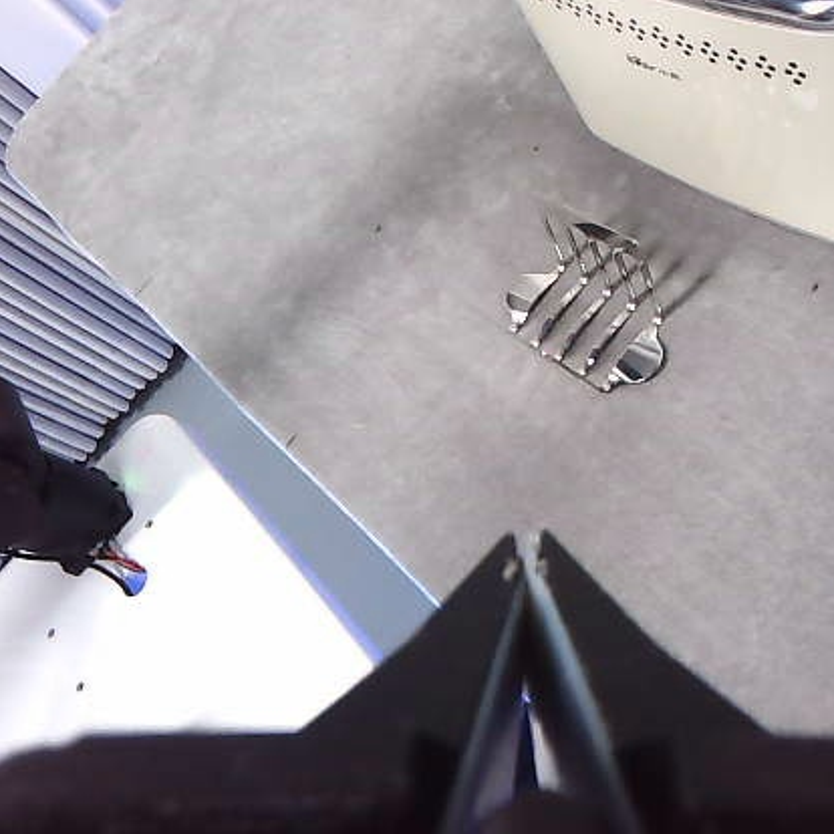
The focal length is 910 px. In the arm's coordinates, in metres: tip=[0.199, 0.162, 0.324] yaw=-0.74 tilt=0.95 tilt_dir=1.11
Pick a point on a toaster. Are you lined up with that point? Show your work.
Toaster: at (816, 55)
Going straight down, the gripper lands at: (793, 812)
Offset right in the picture ≈ 0.060 m
Offset up in the picture ≈ 0.235 m
Picture right, in the arm's axes = (cos(yaw), sin(yaw)) = (cos(-0.74), sin(-0.74)) = (0.738, -0.674)
Picture up, in the arm's axes = (-sin(yaw), cos(yaw)) = (0.674, 0.738)
Move = offset right × picture right + offset up × picture up = 0.060 × (0.738, -0.674) + 0.235 × (0.674, 0.738) = (0.203, 0.133) m
Goal = tip + move = (0.199, 0.162) + (0.203, 0.133) = (0.402, 0.295) m
Distance to move = √(0.203² + 0.133²) = 0.243 m
Lined up (within 0.02 m)? 0.243 ≥ 0.02, so no
